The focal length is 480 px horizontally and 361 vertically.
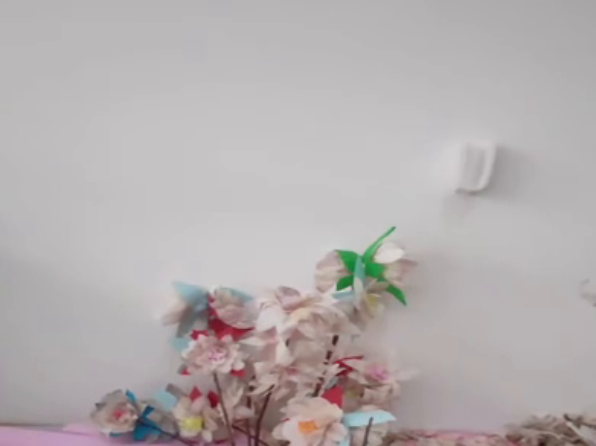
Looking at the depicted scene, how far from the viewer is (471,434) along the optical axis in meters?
0.544

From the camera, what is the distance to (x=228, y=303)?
0.521m

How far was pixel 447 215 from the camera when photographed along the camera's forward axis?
0.544 meters

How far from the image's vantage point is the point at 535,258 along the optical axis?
1.767 feet

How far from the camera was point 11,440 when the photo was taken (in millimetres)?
512

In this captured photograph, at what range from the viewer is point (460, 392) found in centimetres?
54.9

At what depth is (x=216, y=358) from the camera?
46.8 cm
